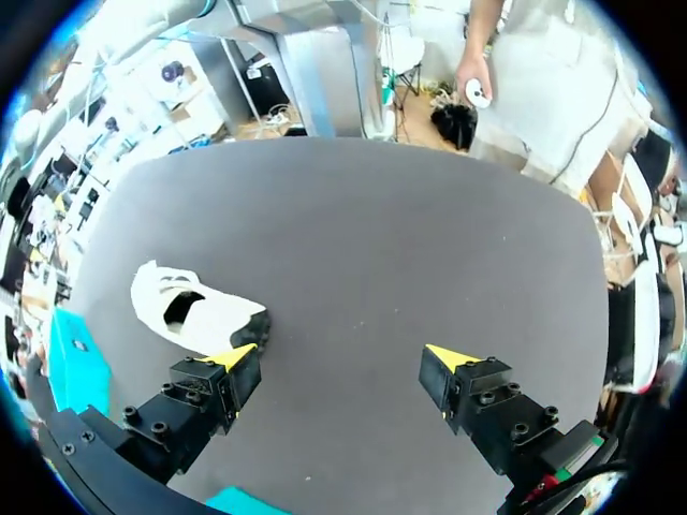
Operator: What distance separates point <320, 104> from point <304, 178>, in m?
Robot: 0.422 metres
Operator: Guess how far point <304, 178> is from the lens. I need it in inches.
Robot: 14.6 inches
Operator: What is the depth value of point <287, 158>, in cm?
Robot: 40.0 centimetres
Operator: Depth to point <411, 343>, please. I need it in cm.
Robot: 24.9 centimetres
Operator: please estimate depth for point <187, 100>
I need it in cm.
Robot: 127.9 centimetres
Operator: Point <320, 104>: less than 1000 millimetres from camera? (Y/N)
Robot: Y
